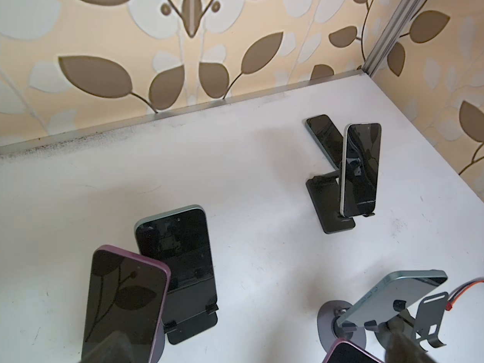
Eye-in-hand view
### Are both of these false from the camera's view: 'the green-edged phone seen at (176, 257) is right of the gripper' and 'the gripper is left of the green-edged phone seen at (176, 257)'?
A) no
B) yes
B

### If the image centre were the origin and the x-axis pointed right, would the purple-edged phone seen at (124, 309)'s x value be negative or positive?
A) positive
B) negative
B

